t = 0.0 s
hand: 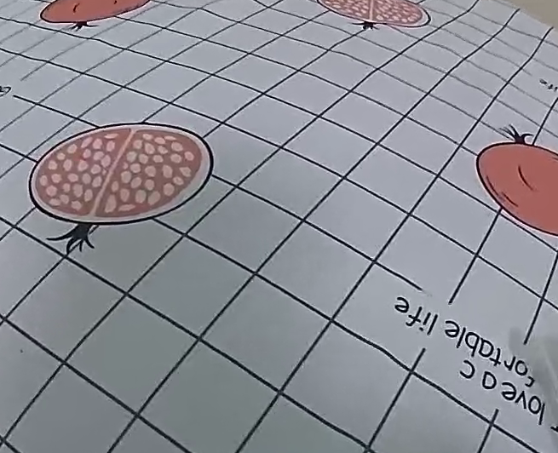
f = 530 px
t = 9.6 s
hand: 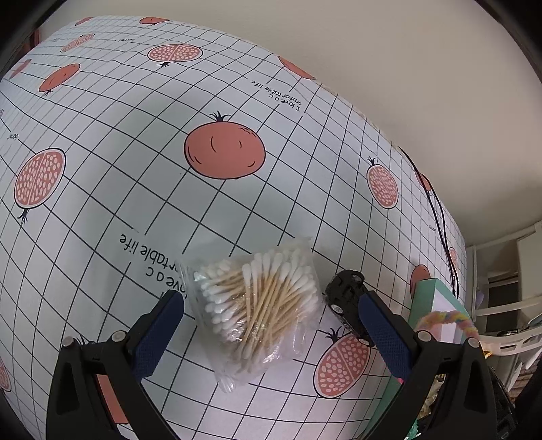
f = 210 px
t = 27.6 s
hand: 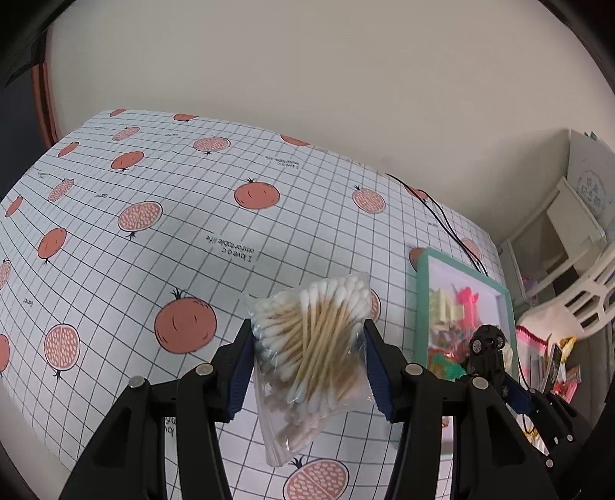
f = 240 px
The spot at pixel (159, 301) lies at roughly 22 cm from the camera.
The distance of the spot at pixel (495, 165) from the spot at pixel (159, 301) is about 70 cm.
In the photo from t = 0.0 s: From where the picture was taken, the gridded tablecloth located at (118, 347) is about 15 cm away.
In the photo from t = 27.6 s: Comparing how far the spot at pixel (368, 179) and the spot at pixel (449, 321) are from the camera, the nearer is the spot at pixel (449, 321).
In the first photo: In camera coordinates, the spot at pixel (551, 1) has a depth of 39 cm.
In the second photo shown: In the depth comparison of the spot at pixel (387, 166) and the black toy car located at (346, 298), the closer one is the black toy car located at (346, 298).
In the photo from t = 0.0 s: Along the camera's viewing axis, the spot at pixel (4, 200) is 19 cm out.
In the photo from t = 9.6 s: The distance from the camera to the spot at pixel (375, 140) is 26 cm.
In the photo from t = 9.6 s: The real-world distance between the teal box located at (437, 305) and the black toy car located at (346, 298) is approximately 23 cm.
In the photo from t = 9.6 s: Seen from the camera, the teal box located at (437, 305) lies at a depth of 23 cm.
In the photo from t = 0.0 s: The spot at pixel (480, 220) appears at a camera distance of 20 cm.
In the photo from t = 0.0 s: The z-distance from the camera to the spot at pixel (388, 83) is 26 cm.
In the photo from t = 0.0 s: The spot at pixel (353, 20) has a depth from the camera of 31 cm.
